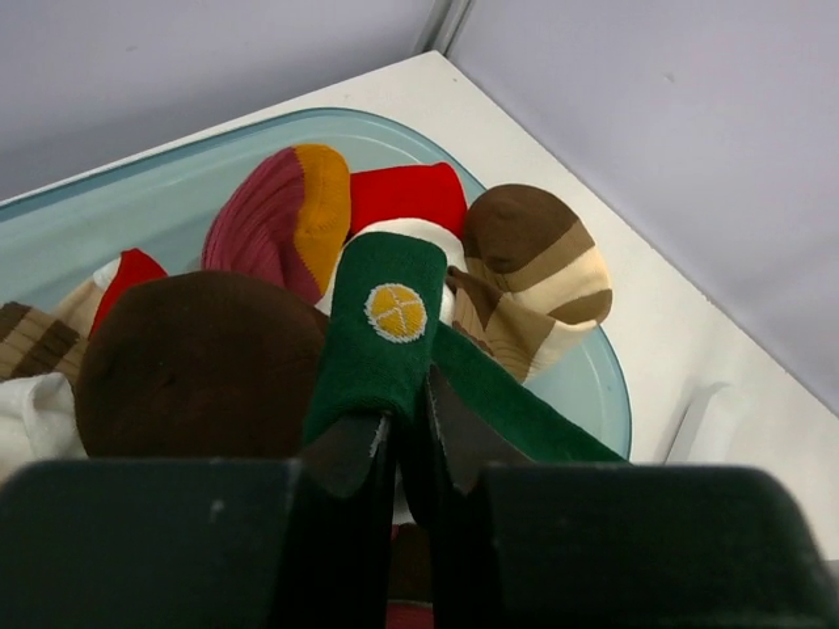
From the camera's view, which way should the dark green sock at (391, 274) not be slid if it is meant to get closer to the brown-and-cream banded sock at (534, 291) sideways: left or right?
left

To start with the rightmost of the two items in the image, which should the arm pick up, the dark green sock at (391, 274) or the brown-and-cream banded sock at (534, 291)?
the brown-and-cream banded sock

